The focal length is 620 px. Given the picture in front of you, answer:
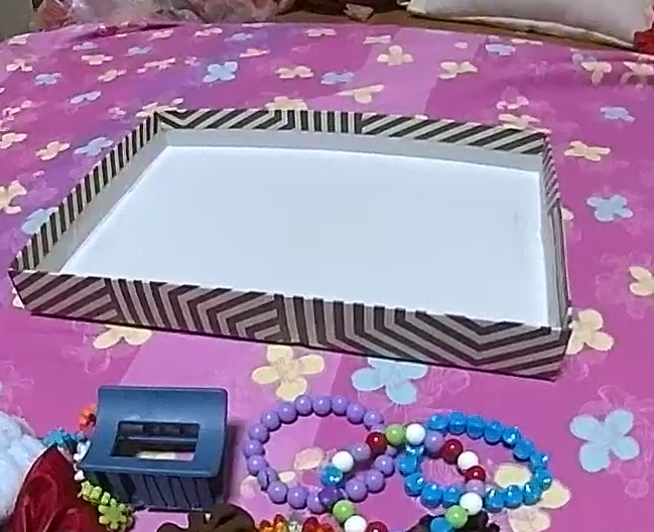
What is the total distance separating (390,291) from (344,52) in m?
0.46

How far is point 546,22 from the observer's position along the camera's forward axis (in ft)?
3.01

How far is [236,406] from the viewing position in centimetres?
30.7

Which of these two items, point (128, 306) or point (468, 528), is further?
point (128, 306)

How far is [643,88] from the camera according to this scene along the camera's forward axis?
0.64 meters

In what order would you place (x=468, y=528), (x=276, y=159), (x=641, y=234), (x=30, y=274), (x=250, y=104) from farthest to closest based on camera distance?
1. (x=250, y=104)
2. (x=276, y=159)
3. (x=641, y=234)
4. (x=30, y=274)
5. (x=468, y=528)

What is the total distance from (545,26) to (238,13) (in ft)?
1.64

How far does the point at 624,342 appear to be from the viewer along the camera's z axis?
0.33 meters

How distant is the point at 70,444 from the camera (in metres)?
0.27

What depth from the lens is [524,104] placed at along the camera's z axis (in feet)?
1.93

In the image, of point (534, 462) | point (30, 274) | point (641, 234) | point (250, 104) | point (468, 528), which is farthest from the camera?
point (250, 104)

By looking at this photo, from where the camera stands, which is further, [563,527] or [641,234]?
[641,234]

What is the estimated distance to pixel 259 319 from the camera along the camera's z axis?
326 mm

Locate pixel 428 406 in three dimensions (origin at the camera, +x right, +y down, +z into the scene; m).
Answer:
(0.051, 0.069, 0.299)

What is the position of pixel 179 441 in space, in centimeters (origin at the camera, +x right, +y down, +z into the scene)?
(-7.0, 8.1, 27.6)

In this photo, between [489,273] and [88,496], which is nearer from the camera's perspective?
[88,496]

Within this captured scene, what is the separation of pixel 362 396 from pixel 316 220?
16.0cm

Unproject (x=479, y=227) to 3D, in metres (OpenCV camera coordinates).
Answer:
(0.104, -0.028, 0.416)

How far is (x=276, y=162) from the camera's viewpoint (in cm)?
49.9

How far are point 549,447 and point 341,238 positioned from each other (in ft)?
0.65

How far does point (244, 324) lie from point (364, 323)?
2.65 inches

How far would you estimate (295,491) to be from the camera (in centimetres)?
25.6

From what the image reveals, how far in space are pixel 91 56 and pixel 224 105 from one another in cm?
34.2
